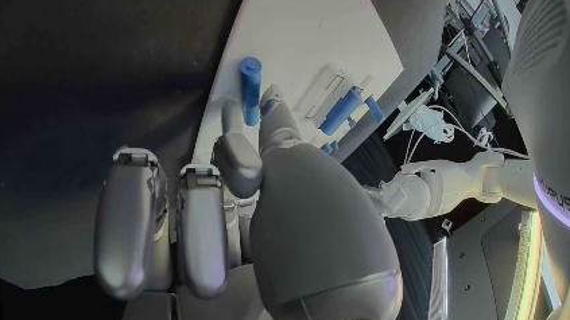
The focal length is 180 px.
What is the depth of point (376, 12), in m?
0.140
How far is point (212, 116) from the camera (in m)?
0.136
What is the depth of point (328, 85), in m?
0.171
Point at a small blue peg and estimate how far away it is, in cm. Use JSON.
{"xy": [248, 82], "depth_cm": 11.1}
